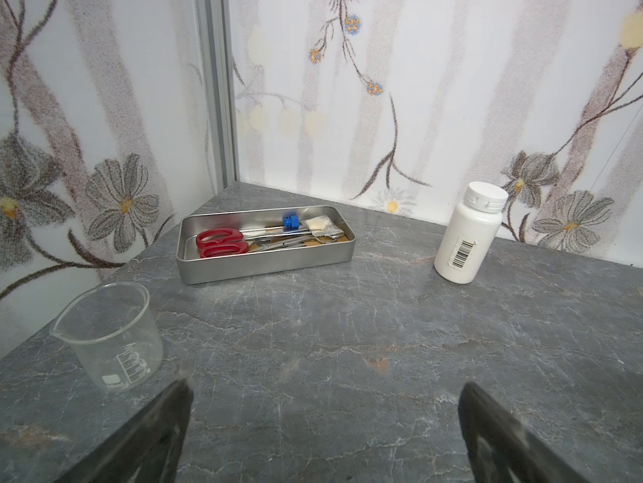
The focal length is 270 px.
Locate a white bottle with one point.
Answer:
[468,234]

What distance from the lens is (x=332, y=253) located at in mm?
318

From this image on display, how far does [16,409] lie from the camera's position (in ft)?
0.60

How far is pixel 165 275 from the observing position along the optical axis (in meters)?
0.30

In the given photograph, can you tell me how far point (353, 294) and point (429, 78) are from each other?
1.062 ft

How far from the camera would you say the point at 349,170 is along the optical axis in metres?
0.48

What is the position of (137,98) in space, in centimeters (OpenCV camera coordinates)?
(-22.4, -16.3, 32.5)

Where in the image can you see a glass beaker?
(112, 334)

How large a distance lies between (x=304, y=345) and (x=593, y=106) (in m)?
0.49

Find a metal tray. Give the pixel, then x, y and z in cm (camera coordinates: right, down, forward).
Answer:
(263, 264), at (-6.4, 2.3, 29.5)

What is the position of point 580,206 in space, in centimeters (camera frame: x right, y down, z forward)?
(41.1, -5.2, 42.6)

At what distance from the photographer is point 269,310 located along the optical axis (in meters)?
0.27

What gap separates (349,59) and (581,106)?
0.33 m

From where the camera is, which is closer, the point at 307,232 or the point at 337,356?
the point at 337,356

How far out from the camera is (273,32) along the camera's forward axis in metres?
0.42

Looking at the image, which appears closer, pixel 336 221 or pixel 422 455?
pixel 422 455

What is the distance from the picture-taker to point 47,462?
16.3cm

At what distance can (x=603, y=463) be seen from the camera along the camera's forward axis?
0.19 m

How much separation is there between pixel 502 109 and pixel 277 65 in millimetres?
353

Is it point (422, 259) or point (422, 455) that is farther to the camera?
point (422, 259)
